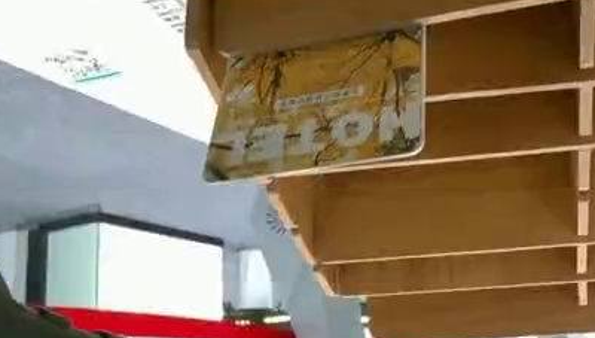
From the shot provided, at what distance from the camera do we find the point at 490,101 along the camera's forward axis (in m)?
0.199

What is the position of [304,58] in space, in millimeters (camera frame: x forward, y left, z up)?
(172, -2, 28)

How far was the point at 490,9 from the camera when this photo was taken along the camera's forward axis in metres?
0.156

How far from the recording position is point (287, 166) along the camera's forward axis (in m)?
0.154

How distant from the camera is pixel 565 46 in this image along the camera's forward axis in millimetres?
171

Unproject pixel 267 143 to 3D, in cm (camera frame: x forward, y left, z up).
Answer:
(16.0, 0.7, 0.6)

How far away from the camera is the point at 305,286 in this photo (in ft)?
5.224

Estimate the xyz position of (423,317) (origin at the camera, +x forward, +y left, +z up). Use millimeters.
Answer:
(288, -58, -69)

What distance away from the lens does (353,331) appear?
5.129ft

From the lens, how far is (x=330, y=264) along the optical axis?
0.267m

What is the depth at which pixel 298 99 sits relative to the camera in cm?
16.5

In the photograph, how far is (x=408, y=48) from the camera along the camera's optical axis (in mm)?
160
